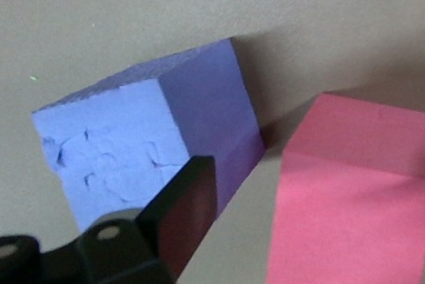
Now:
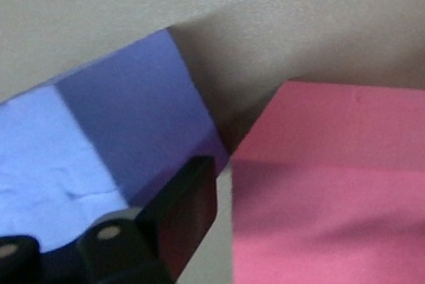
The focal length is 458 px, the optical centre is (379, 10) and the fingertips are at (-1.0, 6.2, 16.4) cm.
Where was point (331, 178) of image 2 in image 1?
[356, 177]
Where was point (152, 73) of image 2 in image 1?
[218, 75]
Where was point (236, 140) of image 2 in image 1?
[278, 138]
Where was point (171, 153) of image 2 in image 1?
[227, 142]
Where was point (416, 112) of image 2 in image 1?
out of view
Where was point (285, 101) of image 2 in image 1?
[321, 111]
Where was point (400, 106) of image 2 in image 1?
[414, 125]
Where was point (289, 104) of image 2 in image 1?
[323, 113]
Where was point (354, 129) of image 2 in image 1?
[376, 139]
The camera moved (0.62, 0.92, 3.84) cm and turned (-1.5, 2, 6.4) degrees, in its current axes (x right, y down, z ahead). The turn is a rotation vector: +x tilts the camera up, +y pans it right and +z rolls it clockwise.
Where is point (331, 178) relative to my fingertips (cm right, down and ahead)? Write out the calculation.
Match in image 1: (356, 177)
Lens distortion: small
Corrected for the turn = (356, 177) rotated by (1.5, -2, -6.4) degrees = (358, 166)
Parallax in x = 358 - 331 = 27 px
Pixels from centre = 358 - 379 = -21 px
Depth = (focal length * move right - pixels from centre * move ahead) / parallax = (458 * 0.62 - (-21) * 3.84) / 27 = (283.96 - (-80.64)) / 27 = 364.6 / 27 = 13.5 cm
Right of the camera = (x - centre x) * depth / focal length = (331 - 379) * 13.5 / 458 = -1.4 cm
Down from the camera = (y - centre y) * depth / focal length = (178 - 10) * 13.5 / 458 = 5.0 cm
Offset = (right, down, depth) - fingertips = (-1.4, 5.0, 13.5) - (-1.0, 6.2, 16.4) = (-0.4, -1.2, -2.9) cm
Is that point where the fingertips would close? maybe
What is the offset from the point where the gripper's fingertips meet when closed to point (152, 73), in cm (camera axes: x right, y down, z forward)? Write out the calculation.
Match in image 1: (218, 75)
Lens distortion: small
Corrected for the turn = (218, 75) rotated by (1.5, -2, -6.4) degrees = (208, 82)
Parallax in x = 208 - 152 = 56 px
Pixels from centre = 208 - 379 = -171 px
Depth = (focal length * move right - pixels from centre * move ahead) / parallax = (458 * 0.62 - (-171) * 3.84) / 56 = (283.96 - (-656.64)) / 56 = 940.6 / 56 = 16.8 cm
Right of the camera = (x - centre x) * depth / focal length = (152 - 379) * 16.8 / 458 = -8.3 cm
Down from the camera = (y - centre y) * depth / focal length = (73 - 10) * 16.8 / 458 = 2.3 cm
Offset = (right, down, depth) - fingertips = (-8.3, 2.3, 16.8) - (-1.0, 6.2, 16.4) = (-7.3, -3.9, 0.4) cm
Is that point where the fingertips would close? no
